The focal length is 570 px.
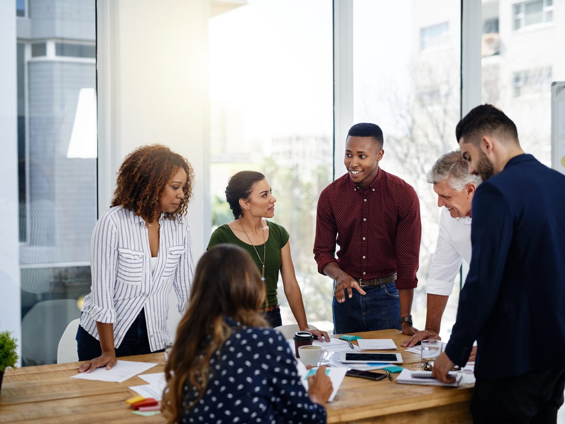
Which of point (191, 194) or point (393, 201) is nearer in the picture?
point (191, 194)

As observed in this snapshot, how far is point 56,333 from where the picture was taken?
3.51 m

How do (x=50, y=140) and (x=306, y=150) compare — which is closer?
(x=50, y=140)

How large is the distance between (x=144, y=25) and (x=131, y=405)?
95.6 inches

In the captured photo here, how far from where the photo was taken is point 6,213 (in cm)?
334

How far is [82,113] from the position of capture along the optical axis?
3506mm

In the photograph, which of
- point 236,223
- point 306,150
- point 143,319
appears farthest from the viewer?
point 306,150

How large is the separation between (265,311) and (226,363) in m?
1.50

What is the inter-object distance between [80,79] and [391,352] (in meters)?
2.46

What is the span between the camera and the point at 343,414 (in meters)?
1.70

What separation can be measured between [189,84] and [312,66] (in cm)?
102

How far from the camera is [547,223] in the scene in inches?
67.1

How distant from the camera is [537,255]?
5.61 feet

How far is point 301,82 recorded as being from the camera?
4119 millimetres

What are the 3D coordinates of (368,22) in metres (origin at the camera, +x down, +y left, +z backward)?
(-1.40, -0.64, -4.23)

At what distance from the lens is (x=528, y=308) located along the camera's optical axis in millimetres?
1728

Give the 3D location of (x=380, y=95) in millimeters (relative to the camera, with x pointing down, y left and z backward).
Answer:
(-875, -736, -4307)

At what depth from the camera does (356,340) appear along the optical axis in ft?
8.34

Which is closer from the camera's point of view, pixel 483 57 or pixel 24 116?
pixel 24 116

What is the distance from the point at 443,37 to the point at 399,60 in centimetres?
44

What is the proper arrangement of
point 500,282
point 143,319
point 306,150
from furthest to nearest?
point 306,150
point 143,319
point 500,282

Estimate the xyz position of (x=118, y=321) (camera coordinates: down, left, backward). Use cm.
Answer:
(45, 68, -238)

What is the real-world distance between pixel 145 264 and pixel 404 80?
2.78 metres
